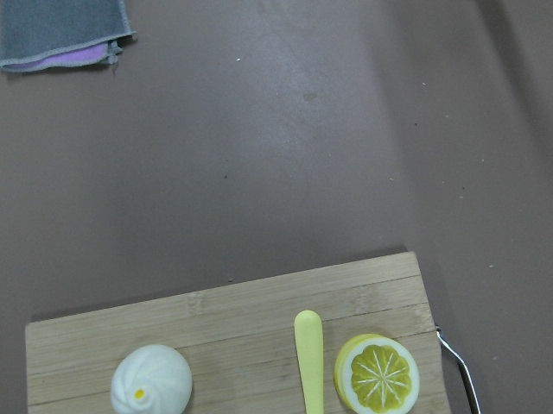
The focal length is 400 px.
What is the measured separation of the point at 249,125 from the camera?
0.38 m

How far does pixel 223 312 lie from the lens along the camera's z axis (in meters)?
0.33

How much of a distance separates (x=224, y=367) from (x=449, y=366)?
18.2 centimetres

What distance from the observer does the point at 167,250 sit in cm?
35.6

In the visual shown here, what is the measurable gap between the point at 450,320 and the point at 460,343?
19 mm

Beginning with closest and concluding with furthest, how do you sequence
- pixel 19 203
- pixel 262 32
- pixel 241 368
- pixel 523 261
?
1. pixel 241 368
2. pixel 523 261
3. pixel 19 203
4. pixel 262 32

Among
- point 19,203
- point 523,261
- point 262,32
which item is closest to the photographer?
point 523,261

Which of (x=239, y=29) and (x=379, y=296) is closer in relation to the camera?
(x=379, y=296)

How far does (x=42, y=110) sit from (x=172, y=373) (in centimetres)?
28.5

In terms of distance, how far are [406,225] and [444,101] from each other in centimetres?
12.8

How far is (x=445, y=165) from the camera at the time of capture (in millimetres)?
366

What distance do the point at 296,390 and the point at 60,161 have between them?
0.975 feet

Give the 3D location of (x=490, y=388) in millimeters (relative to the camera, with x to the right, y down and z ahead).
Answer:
(171, 148, 320)

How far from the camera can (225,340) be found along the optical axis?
320mm

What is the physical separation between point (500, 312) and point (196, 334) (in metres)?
0.25

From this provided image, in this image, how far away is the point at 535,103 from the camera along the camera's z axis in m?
0.38

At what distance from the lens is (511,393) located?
31.9 cm

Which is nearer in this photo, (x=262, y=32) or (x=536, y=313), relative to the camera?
(x=536, y=313)

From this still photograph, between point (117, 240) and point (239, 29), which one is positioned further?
point (239, 29)

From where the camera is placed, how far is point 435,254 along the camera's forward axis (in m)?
0.35

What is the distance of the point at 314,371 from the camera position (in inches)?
12.04

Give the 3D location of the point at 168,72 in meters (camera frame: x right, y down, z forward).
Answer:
(-0.109, -0.134, 0.398)

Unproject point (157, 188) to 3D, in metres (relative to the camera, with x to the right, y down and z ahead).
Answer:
(-0.111, -0.016, 0.371)
